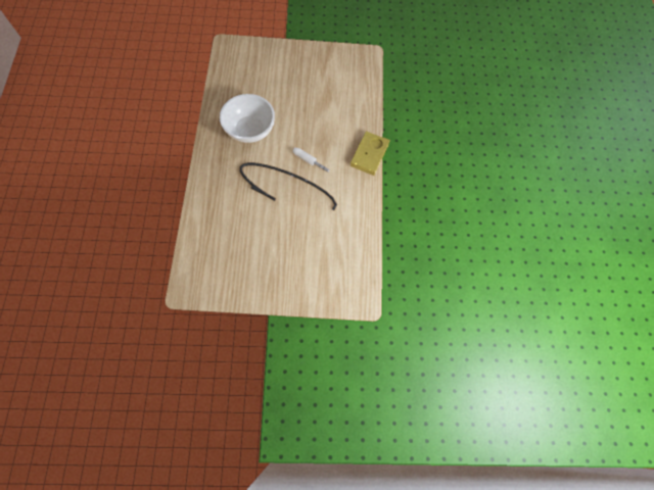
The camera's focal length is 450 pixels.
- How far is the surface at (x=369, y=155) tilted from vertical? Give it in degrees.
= 89
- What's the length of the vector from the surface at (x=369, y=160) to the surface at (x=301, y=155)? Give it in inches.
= 4.5
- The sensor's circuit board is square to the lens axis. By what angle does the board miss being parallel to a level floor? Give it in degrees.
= 21
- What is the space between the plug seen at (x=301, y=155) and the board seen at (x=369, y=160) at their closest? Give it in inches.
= 1.5
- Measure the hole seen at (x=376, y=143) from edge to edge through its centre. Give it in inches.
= 0.9
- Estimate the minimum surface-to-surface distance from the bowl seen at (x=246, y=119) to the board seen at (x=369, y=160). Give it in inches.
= 5.7
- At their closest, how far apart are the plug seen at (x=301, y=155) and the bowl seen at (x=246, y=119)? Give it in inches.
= 1.9
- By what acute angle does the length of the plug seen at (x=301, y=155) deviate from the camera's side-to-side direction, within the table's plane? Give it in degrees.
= 34
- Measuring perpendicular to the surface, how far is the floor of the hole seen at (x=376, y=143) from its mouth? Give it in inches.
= 0.2
